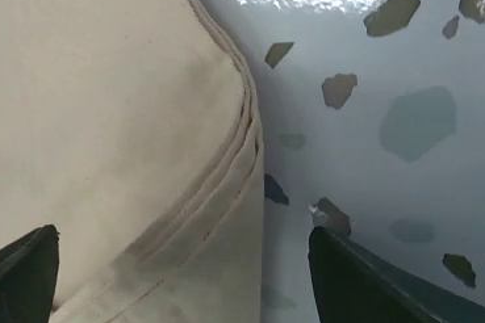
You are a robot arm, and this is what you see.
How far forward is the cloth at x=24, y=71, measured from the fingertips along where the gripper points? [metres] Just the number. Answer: 0.087
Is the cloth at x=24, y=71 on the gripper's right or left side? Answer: left
